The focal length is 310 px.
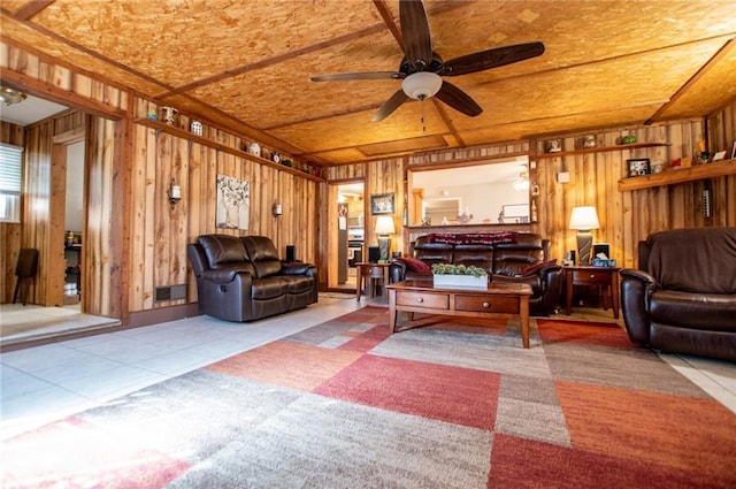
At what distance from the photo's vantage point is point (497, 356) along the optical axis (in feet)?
7.85

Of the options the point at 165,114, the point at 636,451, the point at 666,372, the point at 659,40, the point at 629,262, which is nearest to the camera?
the point at 636,451

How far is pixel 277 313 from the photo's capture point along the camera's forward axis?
388 centimetres

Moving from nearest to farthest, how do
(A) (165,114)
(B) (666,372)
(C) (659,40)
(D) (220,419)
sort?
(D) (220,419) → (B) (666,372) → (C) (659,40) → (A) (165,114)

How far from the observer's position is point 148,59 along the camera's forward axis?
287 centimetres

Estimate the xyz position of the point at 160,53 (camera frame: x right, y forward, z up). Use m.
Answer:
(-1.86, 2.79, 1.71)

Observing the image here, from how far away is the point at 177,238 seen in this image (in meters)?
3.88

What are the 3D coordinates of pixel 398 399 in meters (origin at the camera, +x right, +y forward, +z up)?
(0.16, 1.67, -0.83)

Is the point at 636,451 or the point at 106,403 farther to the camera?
the point at 106,403

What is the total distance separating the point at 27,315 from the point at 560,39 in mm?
6232

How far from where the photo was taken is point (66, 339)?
9.29 ft

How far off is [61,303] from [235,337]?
10.9ft

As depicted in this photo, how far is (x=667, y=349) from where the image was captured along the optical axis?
2344mm

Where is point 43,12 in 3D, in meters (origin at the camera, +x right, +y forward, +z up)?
(-2.39, 2.29, 1.71)

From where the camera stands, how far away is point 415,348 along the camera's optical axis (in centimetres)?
258

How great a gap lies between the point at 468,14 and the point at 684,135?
410 centimetres

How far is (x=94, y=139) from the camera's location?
3666 mm

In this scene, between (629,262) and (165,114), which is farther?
(629,262)

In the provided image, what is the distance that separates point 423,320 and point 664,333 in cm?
204

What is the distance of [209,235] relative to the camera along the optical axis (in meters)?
4.00

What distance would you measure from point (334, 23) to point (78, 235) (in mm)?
5561

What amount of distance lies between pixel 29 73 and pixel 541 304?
5.45 meters

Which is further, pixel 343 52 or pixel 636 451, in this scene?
pixel 343 52
